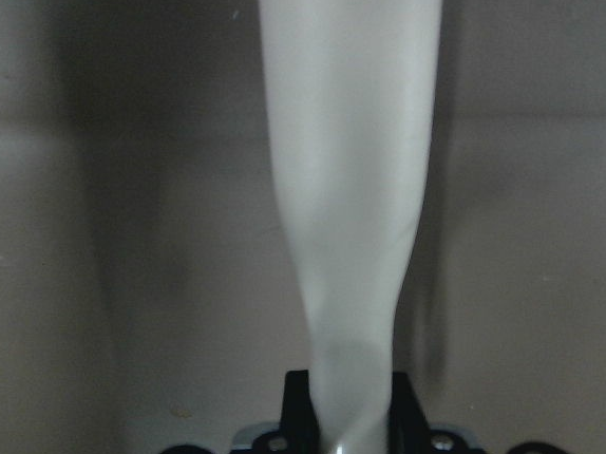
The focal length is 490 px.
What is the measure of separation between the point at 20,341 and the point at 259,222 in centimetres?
12.7

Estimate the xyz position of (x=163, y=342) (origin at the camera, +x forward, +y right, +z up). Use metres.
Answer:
(0.231, -0.065, -0.054)

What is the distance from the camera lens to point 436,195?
0.657ft

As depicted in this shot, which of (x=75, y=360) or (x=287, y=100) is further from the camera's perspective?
(x=75, y=360)

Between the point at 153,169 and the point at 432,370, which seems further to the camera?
the point at 432,370

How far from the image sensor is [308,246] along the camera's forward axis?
142 mm

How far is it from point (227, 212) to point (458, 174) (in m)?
0.095

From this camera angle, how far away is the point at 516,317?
230 millimetres

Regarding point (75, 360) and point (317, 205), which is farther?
point (75, 360)

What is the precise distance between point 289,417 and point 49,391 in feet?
0.559

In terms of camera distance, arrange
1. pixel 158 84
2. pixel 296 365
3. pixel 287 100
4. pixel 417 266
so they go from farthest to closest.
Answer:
1. pixel 296 365
2. pixel 417 266
3. pixel 158 84
4. pixel 287 100

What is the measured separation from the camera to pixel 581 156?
194 mm

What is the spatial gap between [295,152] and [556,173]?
120mm

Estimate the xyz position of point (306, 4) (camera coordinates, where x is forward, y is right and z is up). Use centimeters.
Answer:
(12.5, 0.1, 5.7)

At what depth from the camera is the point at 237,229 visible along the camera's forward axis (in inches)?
8.07

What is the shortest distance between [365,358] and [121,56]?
0.131 m

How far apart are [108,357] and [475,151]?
18.9 cm

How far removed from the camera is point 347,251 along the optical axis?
0.137 m

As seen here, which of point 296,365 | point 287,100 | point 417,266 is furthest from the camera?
point 296,365

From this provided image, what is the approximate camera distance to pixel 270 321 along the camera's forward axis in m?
0.227

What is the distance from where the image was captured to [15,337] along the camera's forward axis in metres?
0.227

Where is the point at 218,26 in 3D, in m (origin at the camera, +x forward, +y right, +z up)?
(0.169, -0.029, 0.069)

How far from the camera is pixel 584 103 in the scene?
0.184m
